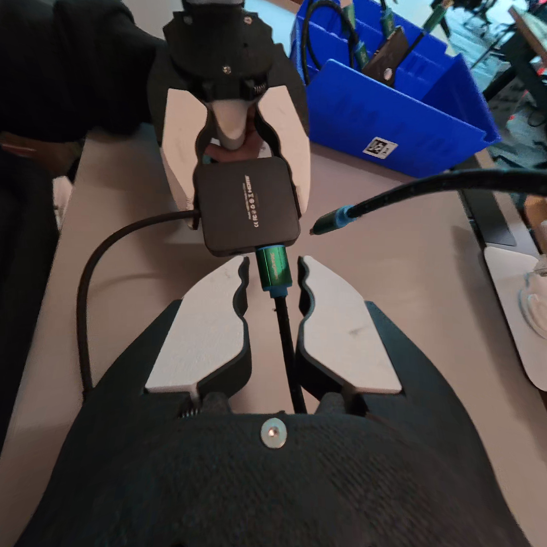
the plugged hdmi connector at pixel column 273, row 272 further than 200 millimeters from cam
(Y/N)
N
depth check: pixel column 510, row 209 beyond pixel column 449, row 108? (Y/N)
Y
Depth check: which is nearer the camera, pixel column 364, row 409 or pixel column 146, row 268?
pixel column 364, row 409
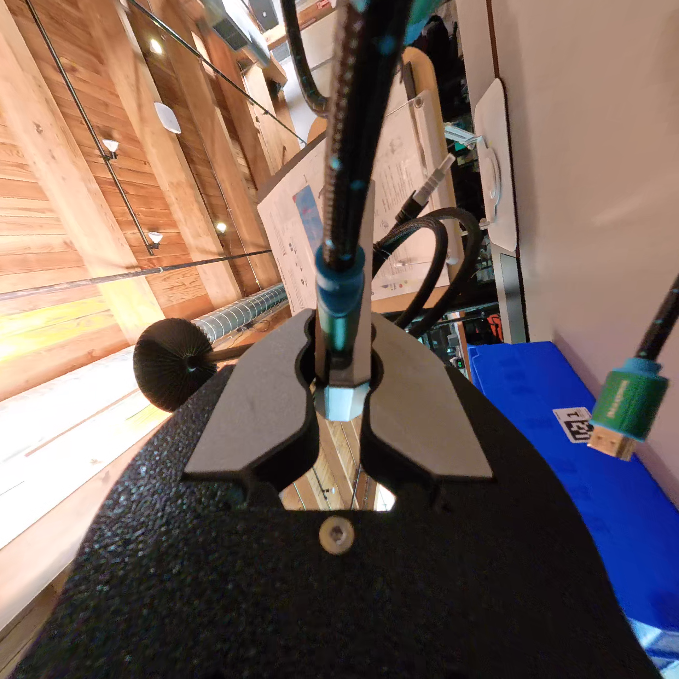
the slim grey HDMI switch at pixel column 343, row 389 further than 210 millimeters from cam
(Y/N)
N
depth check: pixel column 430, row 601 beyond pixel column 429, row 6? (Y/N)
N
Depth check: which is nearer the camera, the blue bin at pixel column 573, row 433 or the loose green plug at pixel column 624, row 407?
the loose green plug
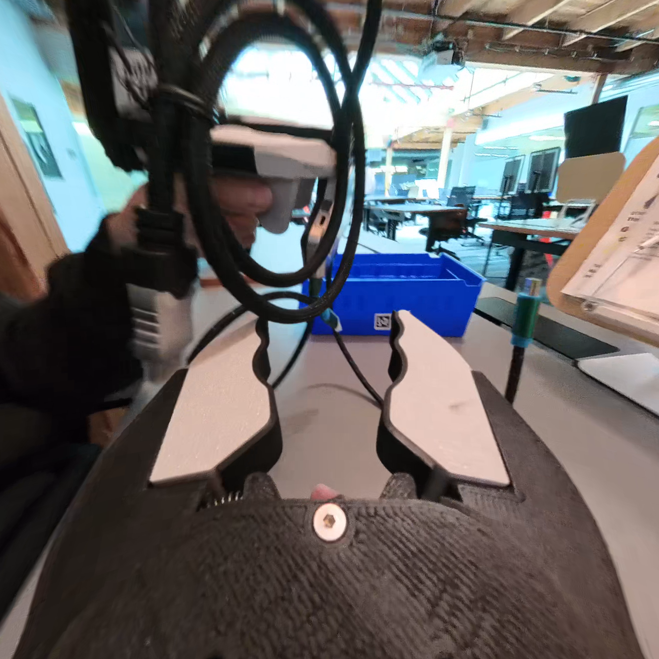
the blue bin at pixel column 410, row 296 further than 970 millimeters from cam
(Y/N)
N
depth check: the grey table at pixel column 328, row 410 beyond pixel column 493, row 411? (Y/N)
Y
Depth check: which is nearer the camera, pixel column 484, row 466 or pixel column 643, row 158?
pixel column 484, row 466
